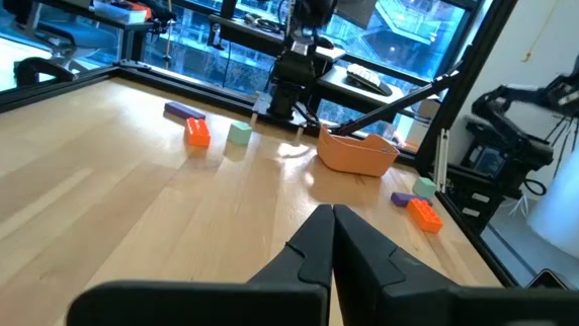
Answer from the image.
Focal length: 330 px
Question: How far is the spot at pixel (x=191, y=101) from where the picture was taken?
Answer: 72.5 centimetres.

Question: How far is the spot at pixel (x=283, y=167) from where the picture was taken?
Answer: 56.7 centimetres.

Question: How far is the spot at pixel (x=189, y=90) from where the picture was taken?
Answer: 74.2 centimetres.

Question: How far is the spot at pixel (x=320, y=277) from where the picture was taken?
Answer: 6.0 centimetres.

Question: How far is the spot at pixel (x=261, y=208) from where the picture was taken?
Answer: 43.2 centimetres.

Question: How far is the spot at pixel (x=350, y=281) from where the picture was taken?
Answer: 7.7 centimetres.

